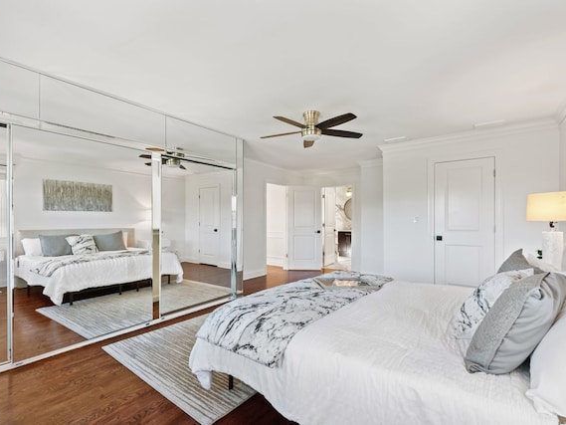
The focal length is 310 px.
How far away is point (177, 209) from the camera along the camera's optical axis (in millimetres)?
3791

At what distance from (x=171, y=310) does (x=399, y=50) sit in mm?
3490

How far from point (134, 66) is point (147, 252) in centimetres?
197

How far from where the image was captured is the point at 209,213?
4.30 meters

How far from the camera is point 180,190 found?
379cm

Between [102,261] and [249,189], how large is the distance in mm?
3055

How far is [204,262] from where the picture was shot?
4253 mm

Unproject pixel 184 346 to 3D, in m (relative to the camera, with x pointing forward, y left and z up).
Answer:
(2.78, 0.91, -1.23)

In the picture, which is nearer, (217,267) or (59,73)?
(59,73)

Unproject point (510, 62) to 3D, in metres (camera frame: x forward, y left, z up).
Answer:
(2.45, -1.76, 1.17)

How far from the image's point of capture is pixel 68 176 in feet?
9.45

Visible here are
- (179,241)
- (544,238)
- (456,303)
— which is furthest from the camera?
(179,241)

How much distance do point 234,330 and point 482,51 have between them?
2605 millimetres

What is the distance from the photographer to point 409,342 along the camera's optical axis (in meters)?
1.54

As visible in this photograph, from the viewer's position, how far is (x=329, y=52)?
227cm

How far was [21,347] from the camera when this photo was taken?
246cm

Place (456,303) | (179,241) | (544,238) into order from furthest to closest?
(179,241)
(544,238)
(456,303)

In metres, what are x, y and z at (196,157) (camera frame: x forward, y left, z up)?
(3.94, 1.13, 0.71)

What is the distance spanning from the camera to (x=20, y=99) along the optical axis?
2.40 m

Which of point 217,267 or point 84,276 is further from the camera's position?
point 217,267

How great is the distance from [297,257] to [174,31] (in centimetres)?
573

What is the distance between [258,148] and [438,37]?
3370 millimetres
